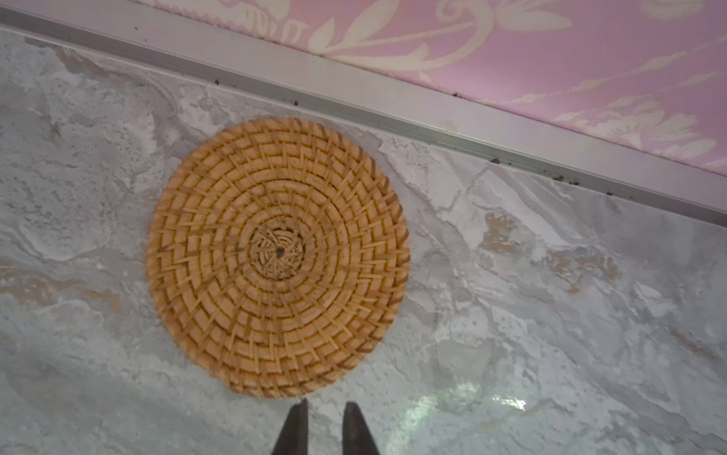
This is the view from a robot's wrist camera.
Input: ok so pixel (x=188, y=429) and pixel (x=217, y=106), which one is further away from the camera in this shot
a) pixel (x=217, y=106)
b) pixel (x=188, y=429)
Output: a)
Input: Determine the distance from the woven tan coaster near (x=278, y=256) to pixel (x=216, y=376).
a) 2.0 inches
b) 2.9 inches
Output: a)
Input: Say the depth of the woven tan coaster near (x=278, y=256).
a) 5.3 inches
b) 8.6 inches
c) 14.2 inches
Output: a)
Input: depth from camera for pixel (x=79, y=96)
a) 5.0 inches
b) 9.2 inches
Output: a)
